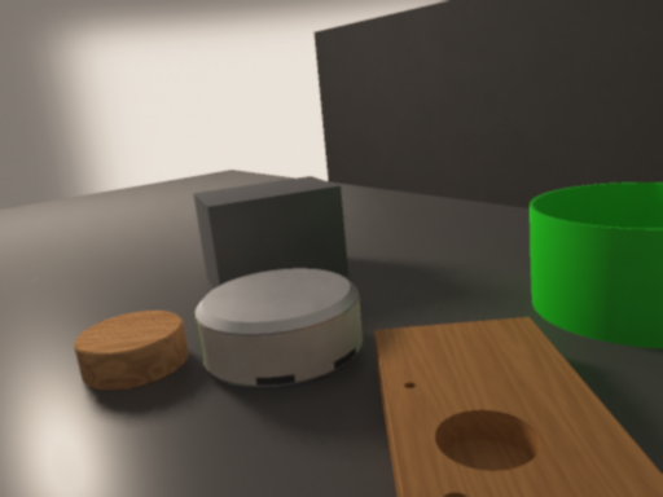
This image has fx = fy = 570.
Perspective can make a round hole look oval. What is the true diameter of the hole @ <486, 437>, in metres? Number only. 0.034
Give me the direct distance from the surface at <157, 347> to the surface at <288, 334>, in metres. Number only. 0.074
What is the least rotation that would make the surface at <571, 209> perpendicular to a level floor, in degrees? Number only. 1
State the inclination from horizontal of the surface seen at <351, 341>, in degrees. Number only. 90
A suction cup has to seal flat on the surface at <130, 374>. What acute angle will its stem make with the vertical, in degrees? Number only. 90
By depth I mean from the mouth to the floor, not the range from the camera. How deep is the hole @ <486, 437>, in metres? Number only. 0.012
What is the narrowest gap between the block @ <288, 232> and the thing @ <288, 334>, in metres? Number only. 0.057
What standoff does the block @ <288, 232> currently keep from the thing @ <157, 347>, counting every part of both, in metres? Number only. 0.064
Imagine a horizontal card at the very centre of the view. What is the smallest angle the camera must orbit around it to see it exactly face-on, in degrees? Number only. 74
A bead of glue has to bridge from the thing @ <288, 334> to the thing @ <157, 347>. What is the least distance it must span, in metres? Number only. 0.011
